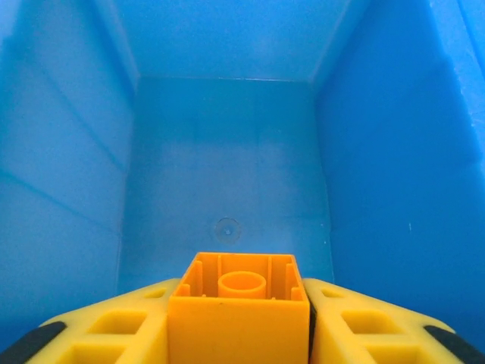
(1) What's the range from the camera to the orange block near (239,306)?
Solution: Roughly 6.5 cm
